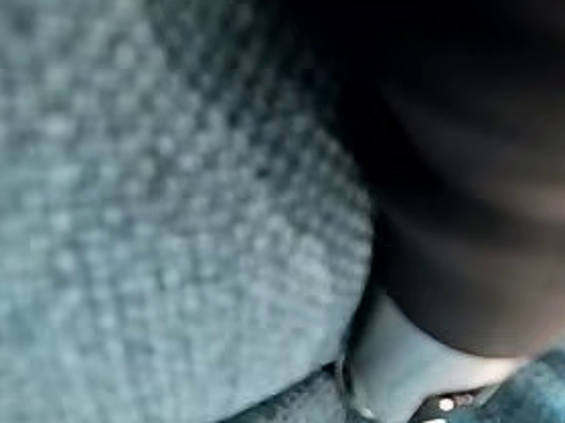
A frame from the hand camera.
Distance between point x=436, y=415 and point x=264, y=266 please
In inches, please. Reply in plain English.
roughly 1.5 inches
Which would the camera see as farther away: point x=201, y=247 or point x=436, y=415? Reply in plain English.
I'd go with point x=436, y=415.
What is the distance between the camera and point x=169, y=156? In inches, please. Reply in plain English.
2.4 inches or so.
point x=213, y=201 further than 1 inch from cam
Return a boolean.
true
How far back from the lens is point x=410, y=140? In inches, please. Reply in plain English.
Around 2.5 inches.
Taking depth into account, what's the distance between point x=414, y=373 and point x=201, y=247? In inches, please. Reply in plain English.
Just about 1.3 inches.
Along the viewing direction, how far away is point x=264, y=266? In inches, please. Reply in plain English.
Point x=264, y=266 sits about 2.6 inches away.
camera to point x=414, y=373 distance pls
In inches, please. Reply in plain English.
It's 3.0 inches away.
